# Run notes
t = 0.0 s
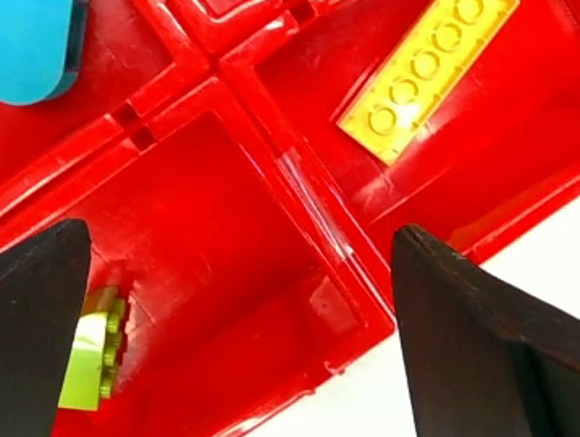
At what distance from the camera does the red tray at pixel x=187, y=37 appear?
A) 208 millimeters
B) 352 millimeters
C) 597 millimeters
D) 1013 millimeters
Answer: A
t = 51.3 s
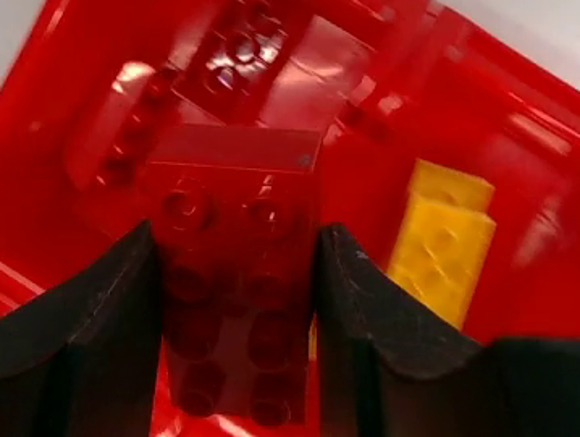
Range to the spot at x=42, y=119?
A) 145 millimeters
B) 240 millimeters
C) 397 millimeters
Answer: B
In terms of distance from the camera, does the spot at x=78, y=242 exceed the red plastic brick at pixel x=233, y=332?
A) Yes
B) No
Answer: A
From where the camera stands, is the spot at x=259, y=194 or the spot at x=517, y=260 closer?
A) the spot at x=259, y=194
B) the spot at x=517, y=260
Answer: A
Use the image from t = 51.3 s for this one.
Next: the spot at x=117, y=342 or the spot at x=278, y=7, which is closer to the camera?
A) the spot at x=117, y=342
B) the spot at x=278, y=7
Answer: A
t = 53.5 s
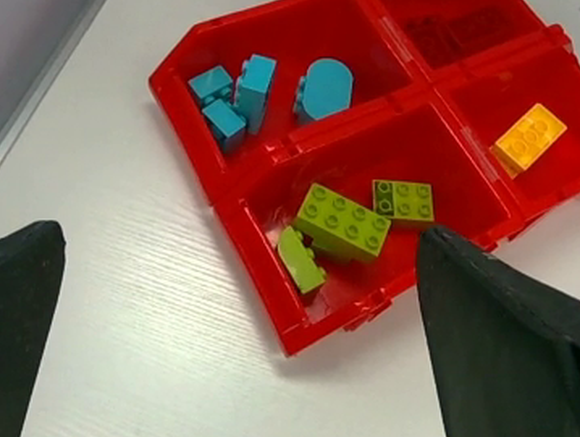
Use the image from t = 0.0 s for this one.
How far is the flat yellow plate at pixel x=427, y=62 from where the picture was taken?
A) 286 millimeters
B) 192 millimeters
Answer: A
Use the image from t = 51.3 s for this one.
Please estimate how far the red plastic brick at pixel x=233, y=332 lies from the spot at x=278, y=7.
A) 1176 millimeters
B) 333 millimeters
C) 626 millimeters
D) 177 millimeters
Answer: D
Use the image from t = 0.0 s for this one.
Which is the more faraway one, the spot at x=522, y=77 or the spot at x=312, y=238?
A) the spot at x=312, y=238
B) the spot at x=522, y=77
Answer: B
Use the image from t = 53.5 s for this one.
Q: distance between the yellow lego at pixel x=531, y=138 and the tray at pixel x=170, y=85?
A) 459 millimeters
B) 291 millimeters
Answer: B
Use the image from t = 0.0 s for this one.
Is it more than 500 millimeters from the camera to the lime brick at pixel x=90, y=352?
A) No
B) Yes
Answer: A
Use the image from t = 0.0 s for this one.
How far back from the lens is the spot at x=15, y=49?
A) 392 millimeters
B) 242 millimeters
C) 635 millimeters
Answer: B
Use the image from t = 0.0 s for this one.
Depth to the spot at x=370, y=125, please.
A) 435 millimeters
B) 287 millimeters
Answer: B
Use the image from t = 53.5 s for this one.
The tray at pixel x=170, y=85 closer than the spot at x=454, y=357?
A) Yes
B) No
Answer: B
